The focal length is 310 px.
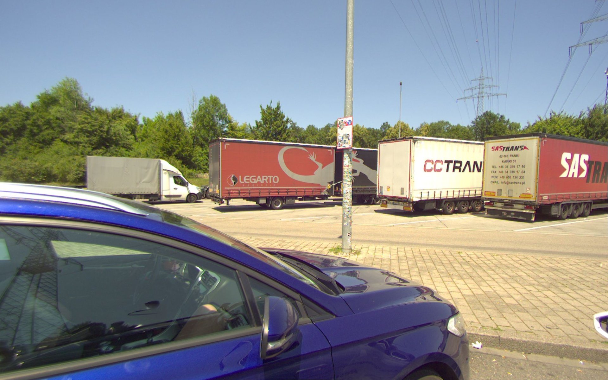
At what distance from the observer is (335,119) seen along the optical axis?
6.65 metres

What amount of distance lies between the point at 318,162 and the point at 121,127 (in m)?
31.9

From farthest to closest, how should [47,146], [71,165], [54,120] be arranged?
[54,120]
[47,146]
[71,165]

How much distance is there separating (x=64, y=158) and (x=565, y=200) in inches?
1484

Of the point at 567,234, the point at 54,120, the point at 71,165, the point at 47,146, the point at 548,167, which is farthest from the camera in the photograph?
the point at 54,120

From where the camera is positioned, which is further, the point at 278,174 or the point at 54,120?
the point at 54,120

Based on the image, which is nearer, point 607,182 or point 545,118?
point 607,182

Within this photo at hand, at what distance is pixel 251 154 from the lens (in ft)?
59.6

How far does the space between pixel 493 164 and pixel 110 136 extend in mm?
39637

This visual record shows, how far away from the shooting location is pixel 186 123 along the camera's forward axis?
4558 centimetres

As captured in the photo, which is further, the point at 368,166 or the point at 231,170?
the point at 368,166

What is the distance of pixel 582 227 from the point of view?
497 inches

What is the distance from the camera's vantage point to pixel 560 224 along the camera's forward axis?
1341cm

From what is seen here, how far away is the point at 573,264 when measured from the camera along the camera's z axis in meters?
5.75

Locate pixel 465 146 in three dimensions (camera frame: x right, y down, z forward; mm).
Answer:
(9224, -2537, 18003)

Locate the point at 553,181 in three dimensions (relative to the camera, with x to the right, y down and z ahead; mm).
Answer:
(12089, -516, 15230)

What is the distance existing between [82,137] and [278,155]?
2974cm

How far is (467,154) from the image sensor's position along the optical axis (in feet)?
59.5

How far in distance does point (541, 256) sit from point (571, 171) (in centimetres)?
1346

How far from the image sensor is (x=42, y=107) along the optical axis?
42979 millimetres

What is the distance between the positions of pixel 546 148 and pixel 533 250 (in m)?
9.23

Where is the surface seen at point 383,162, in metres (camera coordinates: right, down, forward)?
(4.30, -1.61, 17.38)

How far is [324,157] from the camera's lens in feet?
67.9
